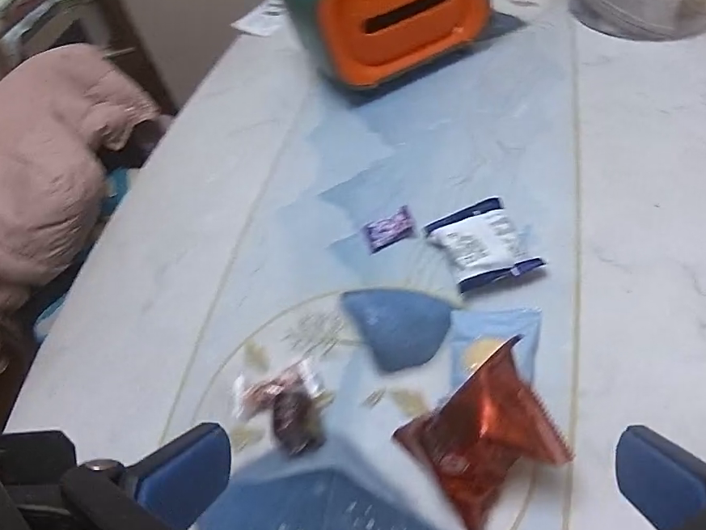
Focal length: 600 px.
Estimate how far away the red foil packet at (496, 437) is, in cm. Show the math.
Real size ≈ 7.2 cm
Edge pixels: (440, 484), (540, 402)
Apparent size = √((540 - 440)² + (484 - 402)²) = 129 px
Distance from the camera = focal length × real size / apparent size = 600 × 7.2 / 129 = 33.5 cm
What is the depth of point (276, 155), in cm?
58.9
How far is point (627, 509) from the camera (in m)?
0.323
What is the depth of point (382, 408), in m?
0.398
